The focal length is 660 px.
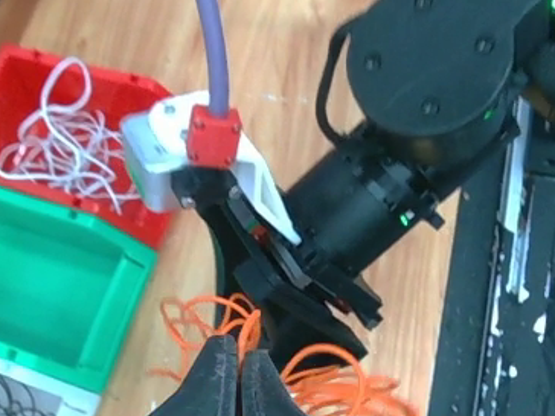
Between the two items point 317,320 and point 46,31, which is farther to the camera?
point 46,31

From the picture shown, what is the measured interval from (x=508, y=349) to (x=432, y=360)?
0.198ft

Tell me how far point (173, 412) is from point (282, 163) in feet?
1.618

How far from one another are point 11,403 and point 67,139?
22.2 cm

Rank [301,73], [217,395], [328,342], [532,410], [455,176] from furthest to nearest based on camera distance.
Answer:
[301,73]
[532,410]
[328,342]
[455,176]
[217,395]

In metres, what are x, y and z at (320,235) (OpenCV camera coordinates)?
(0.020, 0.013, 0.310)

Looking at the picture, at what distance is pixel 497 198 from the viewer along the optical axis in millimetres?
572

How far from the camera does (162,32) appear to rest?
644mm

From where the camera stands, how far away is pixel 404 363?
51.7 centimetres

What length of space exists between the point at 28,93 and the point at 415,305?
1.230 feet

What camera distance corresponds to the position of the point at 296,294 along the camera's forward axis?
0.973ft

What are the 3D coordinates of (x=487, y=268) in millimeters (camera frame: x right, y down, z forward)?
(171, 51, 547)

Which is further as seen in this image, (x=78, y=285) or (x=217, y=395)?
(x=78, y=285)

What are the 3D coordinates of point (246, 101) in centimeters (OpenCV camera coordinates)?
(-3.0, -9.6, 61.2)

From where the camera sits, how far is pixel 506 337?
0.522 m

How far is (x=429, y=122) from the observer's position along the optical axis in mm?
235

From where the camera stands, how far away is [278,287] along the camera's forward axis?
0.945ft

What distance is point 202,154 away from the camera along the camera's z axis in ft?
0.856

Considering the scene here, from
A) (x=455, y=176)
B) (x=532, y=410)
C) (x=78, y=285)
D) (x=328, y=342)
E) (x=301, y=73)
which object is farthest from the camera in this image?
(x=301, y=73)

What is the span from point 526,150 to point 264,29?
26.1 centimetres

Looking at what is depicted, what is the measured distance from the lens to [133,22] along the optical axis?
650 millimetres

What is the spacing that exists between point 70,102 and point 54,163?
5.7 cm

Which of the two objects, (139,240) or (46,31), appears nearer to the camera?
(139,240)
